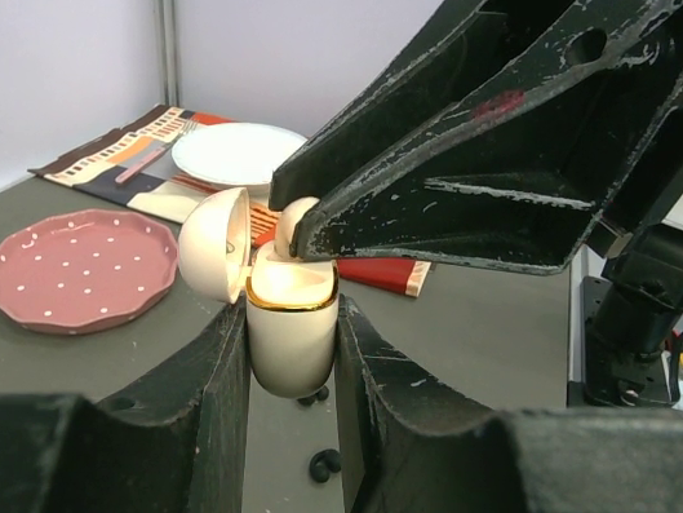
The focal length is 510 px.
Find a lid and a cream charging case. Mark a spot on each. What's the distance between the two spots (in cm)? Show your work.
Lid: pixel (214, 234), depth ~ 11.1 cm
Cream charging case: pixel (289, 292), depth ~ 11.7 cm
Gap across the image ~ 2.1 cm
Depth gap = 11.7 - 11.1 = 0.6 cm
Distance = sqrt(gap across the image**2 + depth gap**2) = sqrt(2.1**2 + 0.6**2) = 2.2 cm
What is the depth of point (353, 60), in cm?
79.0
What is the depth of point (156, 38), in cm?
89.9
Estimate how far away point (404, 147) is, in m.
0.124
